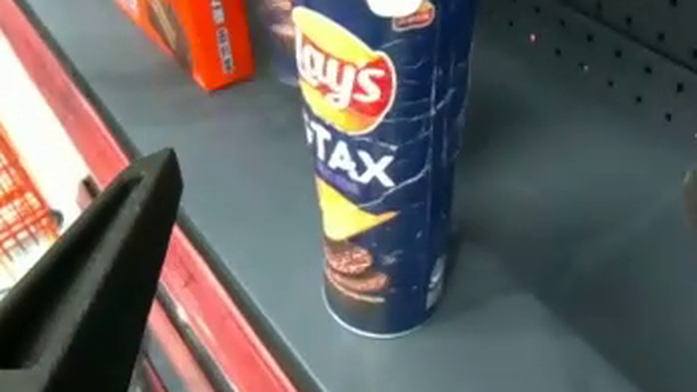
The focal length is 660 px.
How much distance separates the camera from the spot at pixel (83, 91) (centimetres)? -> 51.4 cm.
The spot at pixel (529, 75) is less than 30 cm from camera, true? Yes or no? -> No.
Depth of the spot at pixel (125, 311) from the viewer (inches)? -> 3.9 in.
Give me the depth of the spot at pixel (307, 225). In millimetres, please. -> 405 mm.
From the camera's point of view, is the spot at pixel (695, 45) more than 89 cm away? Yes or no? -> No.
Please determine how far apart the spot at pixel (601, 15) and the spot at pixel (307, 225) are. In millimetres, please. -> 236 mm.
